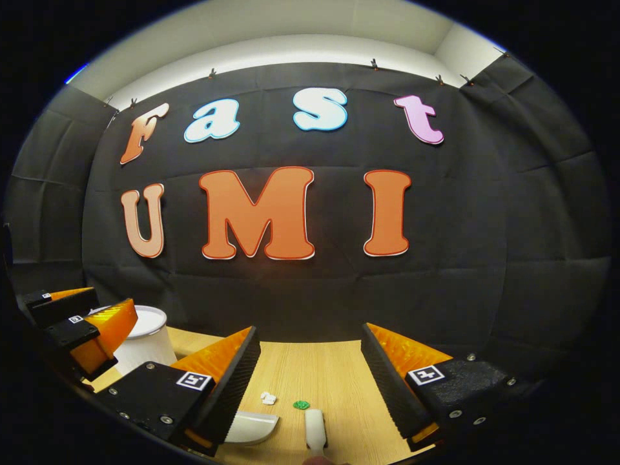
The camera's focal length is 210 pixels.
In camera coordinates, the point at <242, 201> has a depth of 63.2 cm.
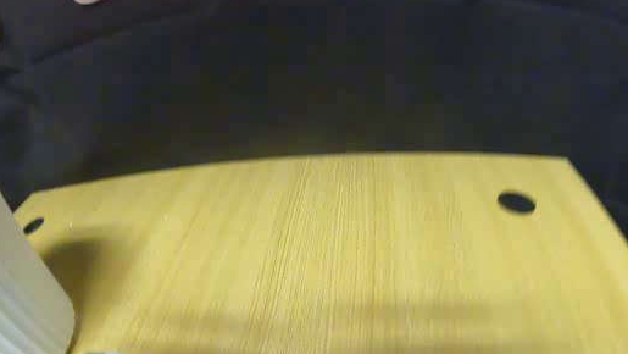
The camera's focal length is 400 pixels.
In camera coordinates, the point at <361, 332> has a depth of 28.0 cm.
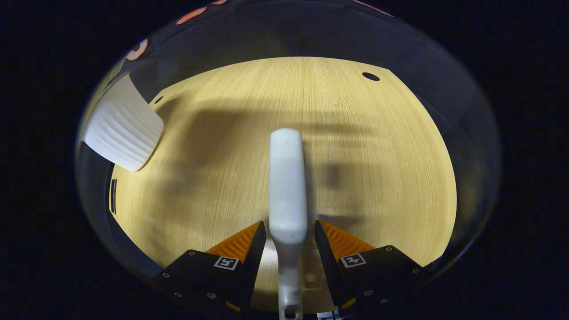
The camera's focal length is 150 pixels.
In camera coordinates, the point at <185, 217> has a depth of 14.6 cm.
